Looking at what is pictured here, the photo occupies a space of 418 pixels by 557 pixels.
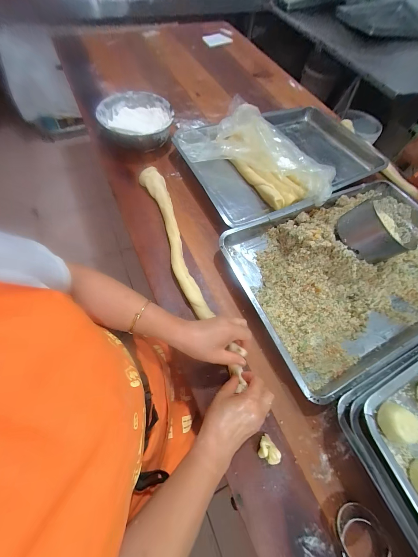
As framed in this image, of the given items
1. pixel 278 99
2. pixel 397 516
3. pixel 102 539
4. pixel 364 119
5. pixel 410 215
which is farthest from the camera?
pixel 364 119

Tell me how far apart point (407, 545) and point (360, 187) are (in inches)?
29.12

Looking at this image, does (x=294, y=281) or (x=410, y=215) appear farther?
(x=410, y=215)

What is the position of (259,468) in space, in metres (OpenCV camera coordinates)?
(0.084, 0.318, 0.351)

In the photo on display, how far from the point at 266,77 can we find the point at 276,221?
91.7 cm

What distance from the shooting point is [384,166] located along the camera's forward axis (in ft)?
2.125

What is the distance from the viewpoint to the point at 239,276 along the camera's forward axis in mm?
453

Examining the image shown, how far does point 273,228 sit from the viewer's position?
0.548 meters

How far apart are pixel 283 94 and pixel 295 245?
0.966 m

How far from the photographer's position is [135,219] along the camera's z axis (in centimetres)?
56.5

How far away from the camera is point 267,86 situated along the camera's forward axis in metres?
1.003

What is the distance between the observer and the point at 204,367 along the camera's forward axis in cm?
41.1

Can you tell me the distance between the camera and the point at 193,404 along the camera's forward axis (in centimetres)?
43.4

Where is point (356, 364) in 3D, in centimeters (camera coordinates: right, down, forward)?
(29.2, 17.1, 41.5)

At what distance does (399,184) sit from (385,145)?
124.5 centimetres

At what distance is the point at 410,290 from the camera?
50.4cm

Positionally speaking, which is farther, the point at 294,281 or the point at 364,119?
the point at 364,119

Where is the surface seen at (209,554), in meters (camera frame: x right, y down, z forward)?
(0.001, 1.020, 0.774)

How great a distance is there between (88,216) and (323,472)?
1834 mm

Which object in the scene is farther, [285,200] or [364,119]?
[364,119]

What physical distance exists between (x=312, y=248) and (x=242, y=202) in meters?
0.251

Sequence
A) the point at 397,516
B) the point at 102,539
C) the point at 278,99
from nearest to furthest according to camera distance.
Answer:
the point at 102,539
the point at 397,516
the point at 278,99

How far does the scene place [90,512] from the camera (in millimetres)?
151
